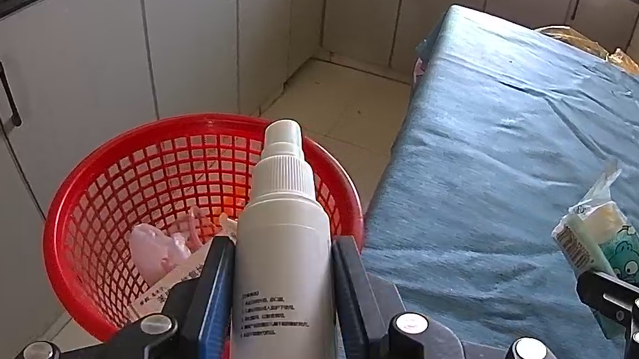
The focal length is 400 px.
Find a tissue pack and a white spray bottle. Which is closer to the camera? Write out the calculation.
Tissue pack: at (612, 239), depth ≈ 15.4 cm
White spray bottle: at (284, 297), depth ≈ 9.7 cm
Depths: 9.7 < 15.4
Closer: white spray bottle
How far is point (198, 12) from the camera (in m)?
0.971
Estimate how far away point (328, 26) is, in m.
1.846
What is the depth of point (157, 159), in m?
0.320
